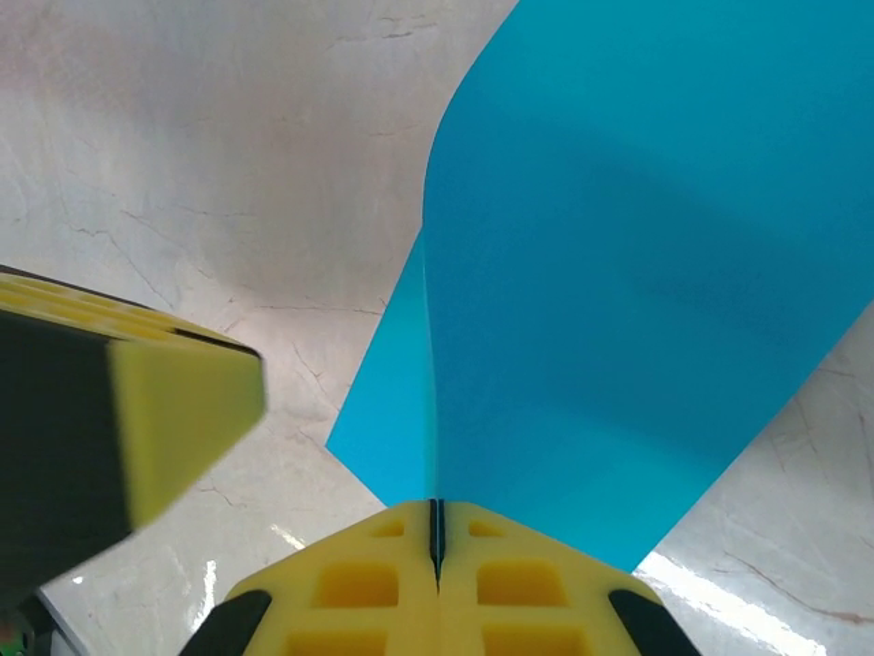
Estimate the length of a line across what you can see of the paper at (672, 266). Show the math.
Real size ~ 10.3 cm
Opposite edges: (426, 180), (848, 328)
Size in pixels = sqrt((848 - 426)**2 + (328 - 180)**2) = 447 px
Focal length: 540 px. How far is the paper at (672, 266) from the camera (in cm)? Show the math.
Distance from the camera = focal length * real size / size in pixels = 540 * 10.3 / 447 = 12.4 cm
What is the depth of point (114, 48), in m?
0.229
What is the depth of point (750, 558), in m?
0.116
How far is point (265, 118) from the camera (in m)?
0.183
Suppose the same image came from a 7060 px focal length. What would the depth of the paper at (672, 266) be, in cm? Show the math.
Distance from the camera = focal length * real size / size in pixels = 7060 * 10.3 / 447 = 162.7 cm
